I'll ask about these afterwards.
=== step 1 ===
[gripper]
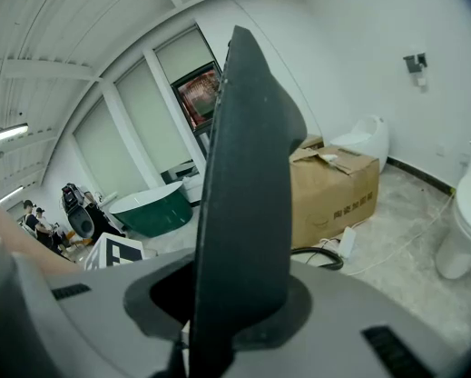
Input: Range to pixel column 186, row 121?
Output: 1.75 m
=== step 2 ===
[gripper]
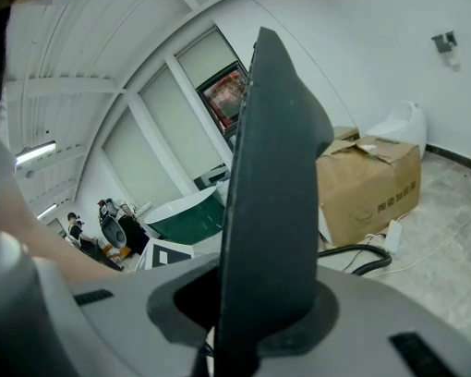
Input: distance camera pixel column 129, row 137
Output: 2.21 m
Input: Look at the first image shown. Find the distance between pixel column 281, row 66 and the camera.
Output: 1.25 m
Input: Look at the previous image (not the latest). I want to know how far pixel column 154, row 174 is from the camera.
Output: 2.02 m
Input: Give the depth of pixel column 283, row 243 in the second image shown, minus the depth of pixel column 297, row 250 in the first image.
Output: -0.83 m
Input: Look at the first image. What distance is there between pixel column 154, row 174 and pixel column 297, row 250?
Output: 2.20 m
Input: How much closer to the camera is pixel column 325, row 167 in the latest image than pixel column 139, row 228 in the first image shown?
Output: 1.03 m
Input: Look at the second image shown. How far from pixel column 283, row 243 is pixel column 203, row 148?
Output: 2.12 m
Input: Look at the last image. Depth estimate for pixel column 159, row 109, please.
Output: 1.91 m
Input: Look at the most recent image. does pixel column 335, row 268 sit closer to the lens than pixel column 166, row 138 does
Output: Yes
